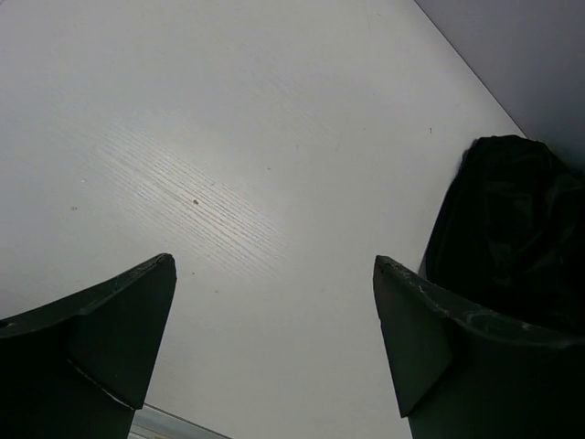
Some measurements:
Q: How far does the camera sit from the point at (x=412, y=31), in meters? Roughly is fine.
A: Approx. 0.58 m.
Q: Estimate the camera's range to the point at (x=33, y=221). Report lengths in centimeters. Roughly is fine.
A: Approx. 33 cm.
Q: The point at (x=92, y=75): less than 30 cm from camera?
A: No.
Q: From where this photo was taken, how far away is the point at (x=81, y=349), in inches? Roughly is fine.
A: Approx. 3 in.
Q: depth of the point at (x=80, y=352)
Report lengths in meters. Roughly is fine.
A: Approx. 0.08 m.
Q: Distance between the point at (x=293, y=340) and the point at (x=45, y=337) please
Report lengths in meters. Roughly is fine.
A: Approx. 0.40 m.
